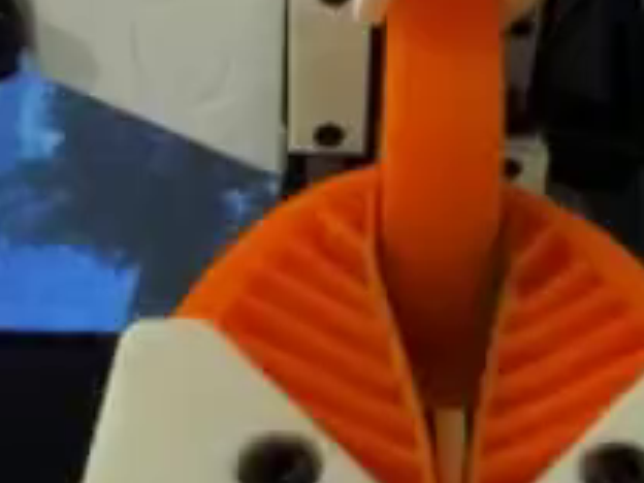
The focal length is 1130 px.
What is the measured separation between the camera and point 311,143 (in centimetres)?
29.1

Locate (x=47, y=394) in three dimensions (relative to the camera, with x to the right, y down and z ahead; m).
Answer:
(-0.372, 0.208, 1.617)

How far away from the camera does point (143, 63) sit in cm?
31.3

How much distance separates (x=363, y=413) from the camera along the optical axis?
4.97 inches

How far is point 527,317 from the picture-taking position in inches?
5.51

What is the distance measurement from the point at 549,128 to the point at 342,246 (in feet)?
0.808

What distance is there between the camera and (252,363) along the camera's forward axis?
0.429ft

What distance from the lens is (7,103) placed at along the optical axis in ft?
6.877

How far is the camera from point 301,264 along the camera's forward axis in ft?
0.487

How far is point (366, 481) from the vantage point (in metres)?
0.116

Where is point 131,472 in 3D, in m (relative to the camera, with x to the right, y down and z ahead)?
(-0.019, 0.023, 0.120)

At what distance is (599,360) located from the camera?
0.133m

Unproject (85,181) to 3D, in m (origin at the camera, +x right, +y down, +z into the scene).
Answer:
(-0.421, -0.111, 2.080)
